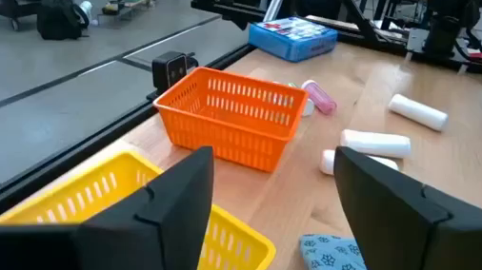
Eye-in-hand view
Give the straight-line distance between the orange basket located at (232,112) and the tool tip.
30.1 cm
How far should the end effector advance along its axis to be level with the yellow tray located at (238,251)?
6.7 cm
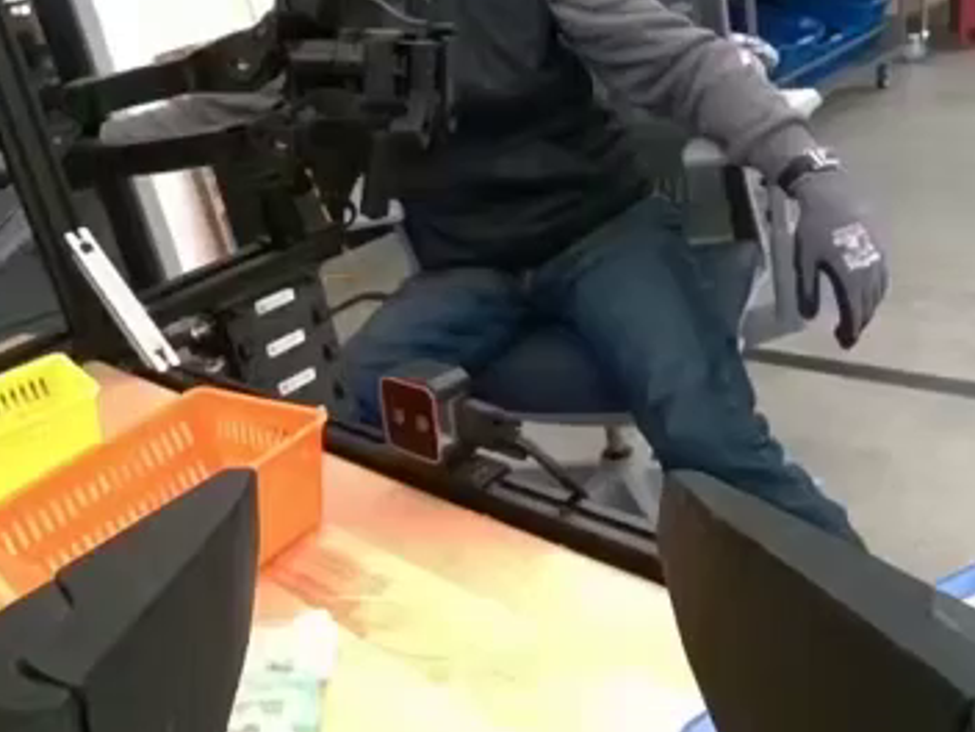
Give the straight-line distance between the orange basket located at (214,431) and the tool tip.
42.0 cm
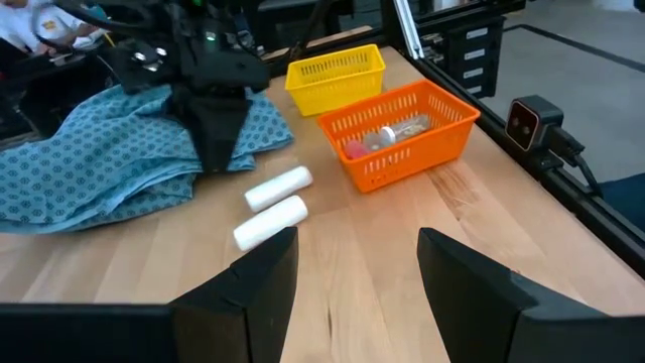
Give the straight-line distance between the orange basket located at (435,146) and the tool tip.
27.9 cm
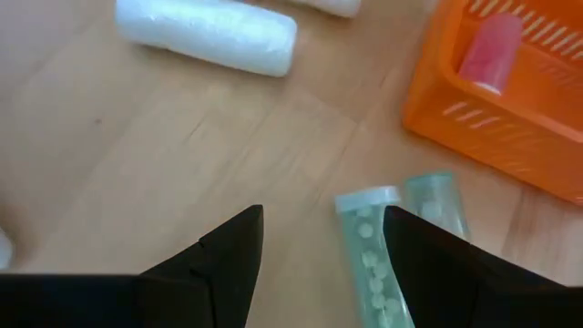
Give the straight-line distance between the orange basket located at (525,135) and the tool tip.
10.3 cm
